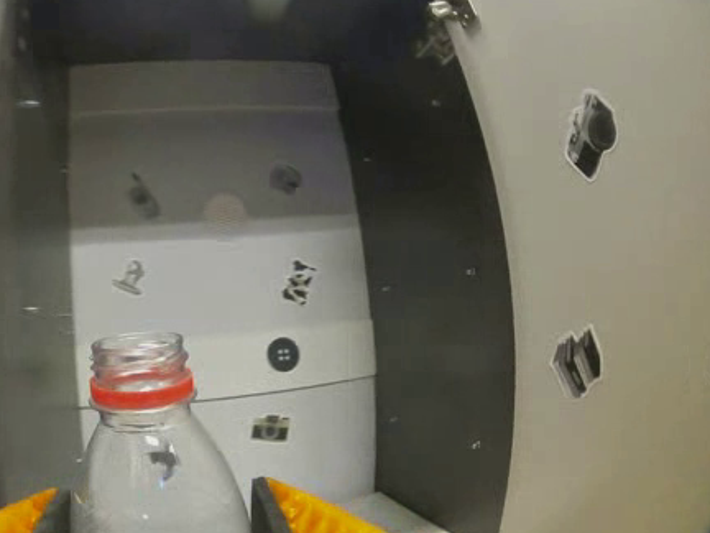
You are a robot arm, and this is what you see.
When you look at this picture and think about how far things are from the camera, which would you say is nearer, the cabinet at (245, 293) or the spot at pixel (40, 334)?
The spot at pixel (40, 334).
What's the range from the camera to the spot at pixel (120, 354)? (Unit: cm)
11.9 cm.
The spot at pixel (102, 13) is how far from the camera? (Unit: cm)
41.9 cm.
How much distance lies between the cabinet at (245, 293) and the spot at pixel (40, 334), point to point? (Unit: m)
0.281 m.
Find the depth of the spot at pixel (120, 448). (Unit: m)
0.117 m.
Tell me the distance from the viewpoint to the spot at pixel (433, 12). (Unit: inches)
16.8 in.
